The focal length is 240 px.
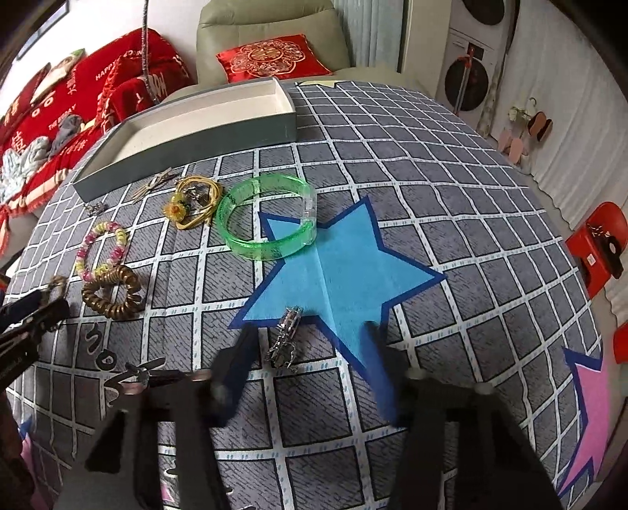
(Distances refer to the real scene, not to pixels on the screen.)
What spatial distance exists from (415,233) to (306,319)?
10.2 cm

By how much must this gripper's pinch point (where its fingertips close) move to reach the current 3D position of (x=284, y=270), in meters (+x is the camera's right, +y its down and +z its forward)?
(-0.016, -0.035, 0.021)

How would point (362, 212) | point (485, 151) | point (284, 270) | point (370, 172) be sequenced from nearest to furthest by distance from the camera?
1. point (284, 270)
2. point (362, 212)
3. point (370, 172)
4. point (485, 151)

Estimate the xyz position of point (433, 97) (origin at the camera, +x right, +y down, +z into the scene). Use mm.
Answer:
(728, -982, 990)

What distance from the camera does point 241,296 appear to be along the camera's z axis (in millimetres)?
140

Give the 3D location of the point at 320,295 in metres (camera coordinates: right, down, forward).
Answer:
(0.008, 0.016, 0.141)

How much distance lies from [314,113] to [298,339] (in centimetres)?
30.2

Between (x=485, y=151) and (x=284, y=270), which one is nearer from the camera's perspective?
(x=284, y=270)

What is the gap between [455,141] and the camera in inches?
10.25

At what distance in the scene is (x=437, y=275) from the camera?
0.481ft

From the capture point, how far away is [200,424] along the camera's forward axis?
0.052m

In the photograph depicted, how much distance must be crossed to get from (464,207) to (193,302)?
0.768ft

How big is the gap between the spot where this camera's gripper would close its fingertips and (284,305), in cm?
2.2

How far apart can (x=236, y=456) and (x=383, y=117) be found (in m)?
0.395

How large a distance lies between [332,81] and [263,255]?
0.472m

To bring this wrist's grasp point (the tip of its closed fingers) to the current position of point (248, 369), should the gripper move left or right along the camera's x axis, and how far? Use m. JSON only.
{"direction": "left", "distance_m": 0.027}

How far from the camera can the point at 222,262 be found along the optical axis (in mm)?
154

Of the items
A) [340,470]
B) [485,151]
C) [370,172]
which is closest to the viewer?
[340,470]

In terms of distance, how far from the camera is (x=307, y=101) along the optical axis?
32.1cm

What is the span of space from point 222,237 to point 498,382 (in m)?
0.207

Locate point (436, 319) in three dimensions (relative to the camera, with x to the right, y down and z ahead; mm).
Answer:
(79, 32, 130)

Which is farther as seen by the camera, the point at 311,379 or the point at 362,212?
the point at 362,212

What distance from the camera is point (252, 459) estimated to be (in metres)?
0.090

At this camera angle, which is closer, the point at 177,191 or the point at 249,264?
the point at 249,264

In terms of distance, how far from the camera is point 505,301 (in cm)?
13.3

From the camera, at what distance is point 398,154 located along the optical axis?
22.6cm

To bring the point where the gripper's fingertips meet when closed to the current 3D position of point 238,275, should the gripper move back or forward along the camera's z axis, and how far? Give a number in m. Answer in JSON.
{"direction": "forward", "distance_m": 0.019}
